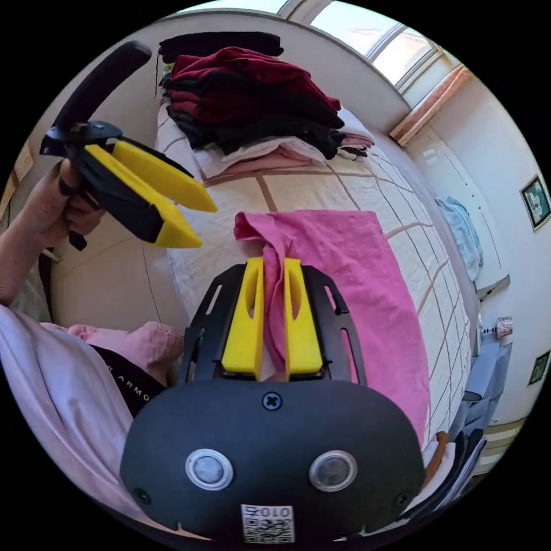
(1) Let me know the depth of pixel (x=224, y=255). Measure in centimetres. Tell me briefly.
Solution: Pixel (x=224, y=255) lies at roughly 18.3 centimetres from the camera.
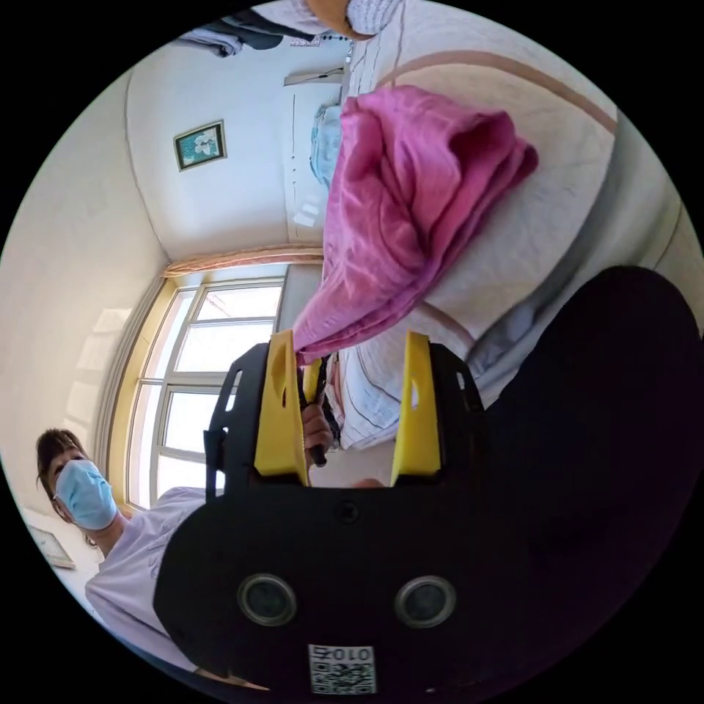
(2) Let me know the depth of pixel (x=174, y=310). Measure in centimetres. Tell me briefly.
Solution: Pixel (x=174, y=310) lies at roughly 199.1 centimetres from the camera.
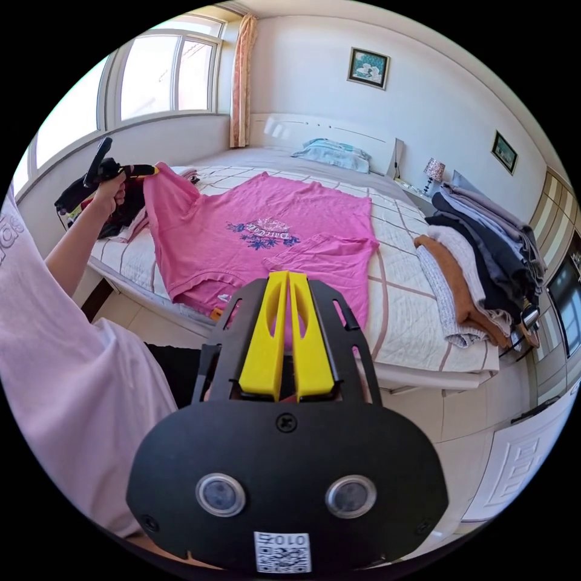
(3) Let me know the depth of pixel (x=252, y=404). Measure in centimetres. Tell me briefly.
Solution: Pixel (x=252, y=404) lies at roughly 4.9 centimetres from the camera.
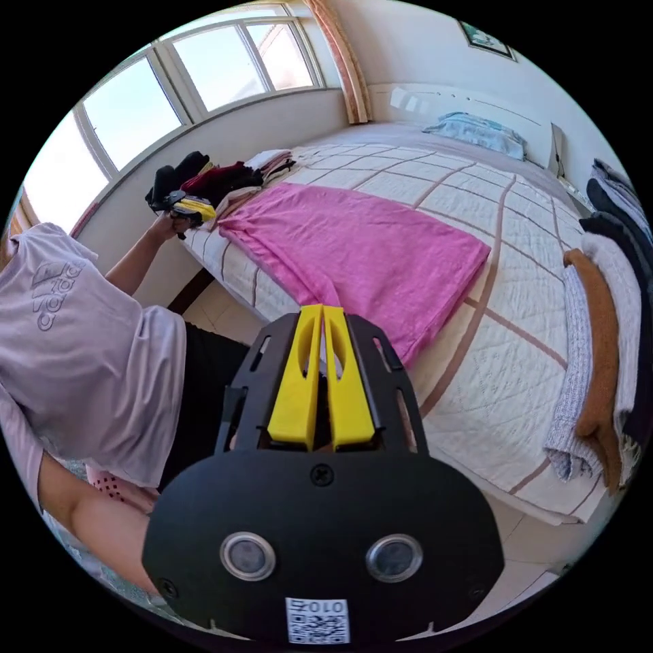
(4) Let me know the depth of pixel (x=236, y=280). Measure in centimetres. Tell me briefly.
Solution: Pixel (x=236, y=280) lies at roughly 40.5 centimetres from the camera.
